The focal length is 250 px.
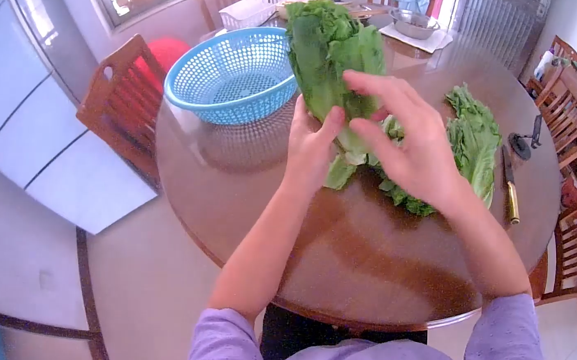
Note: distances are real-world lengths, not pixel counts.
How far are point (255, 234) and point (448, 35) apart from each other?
3.365 ft

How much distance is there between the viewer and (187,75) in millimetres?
549

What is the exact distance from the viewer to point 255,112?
477 mm

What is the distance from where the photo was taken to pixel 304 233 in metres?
0.42

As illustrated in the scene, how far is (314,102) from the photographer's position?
29.0cm

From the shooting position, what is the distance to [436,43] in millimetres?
681

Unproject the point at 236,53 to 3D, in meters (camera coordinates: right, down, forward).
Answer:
(-0.138, -0.341, 0.605)

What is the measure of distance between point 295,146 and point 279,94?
7.83 inches

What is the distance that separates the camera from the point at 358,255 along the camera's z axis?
16.10 inches

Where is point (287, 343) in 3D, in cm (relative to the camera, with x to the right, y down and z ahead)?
(-0.3, 37.0, 48.4)

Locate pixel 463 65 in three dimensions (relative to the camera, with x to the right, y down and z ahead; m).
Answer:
(1.849, -1.290, 2.008)

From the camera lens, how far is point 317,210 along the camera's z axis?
1.393 feet

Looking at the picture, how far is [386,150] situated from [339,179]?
215 millimetres

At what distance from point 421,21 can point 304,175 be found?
2.809 feet

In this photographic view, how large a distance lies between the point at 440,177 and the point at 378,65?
0.15 meters

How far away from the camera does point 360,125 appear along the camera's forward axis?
0.717 ft

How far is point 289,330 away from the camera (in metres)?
0.49

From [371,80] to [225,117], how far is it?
334 millimetres
